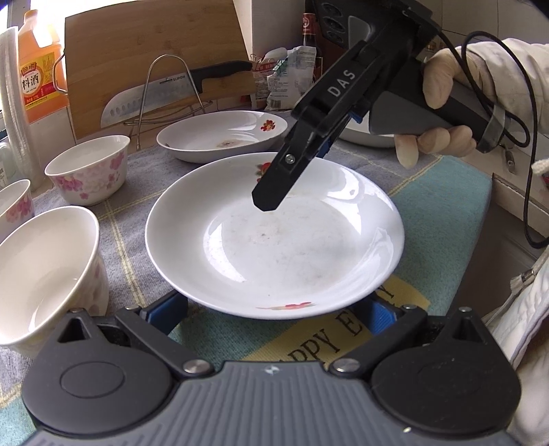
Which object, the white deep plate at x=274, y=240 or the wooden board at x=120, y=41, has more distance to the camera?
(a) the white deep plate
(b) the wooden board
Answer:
b
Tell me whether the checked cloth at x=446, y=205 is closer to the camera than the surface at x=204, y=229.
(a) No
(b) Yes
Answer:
a
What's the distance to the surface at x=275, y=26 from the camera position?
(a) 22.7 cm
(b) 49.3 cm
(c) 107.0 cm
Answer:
b
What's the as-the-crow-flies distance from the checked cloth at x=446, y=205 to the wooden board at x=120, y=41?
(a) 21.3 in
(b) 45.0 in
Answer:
a
